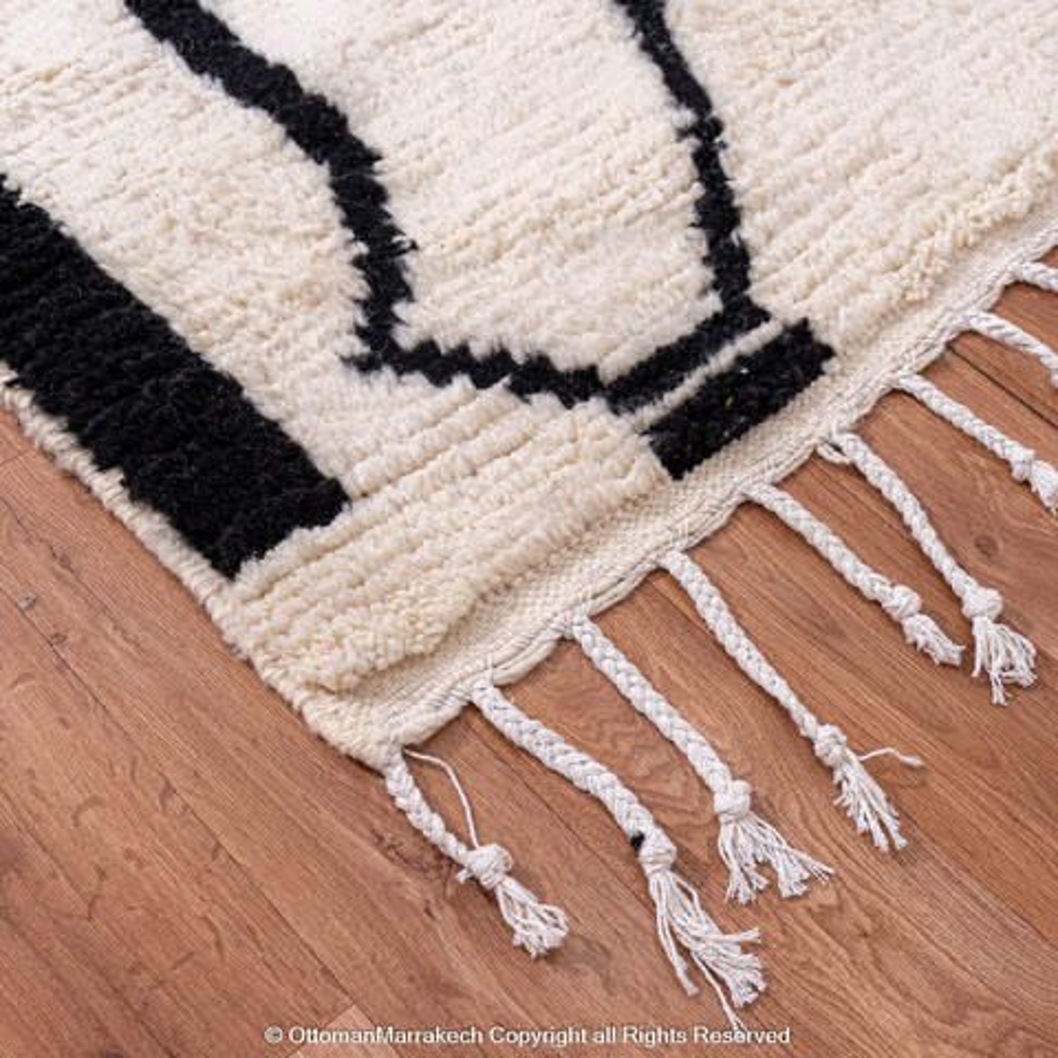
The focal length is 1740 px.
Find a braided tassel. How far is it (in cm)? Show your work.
Pixel: (651, 856)
Edges: (483, 679), (752, 997)
Apparent size = √((752 − 483)² + (997 − 679)²) = 417 px
Actual size ≈ 15.0 cm
Distance = focal length × actual size / apparent size = 1740 × 15.0 / 417 = 62.6 cm
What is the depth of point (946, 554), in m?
0.698
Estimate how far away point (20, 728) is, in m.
0.652
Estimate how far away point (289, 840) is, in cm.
63.7
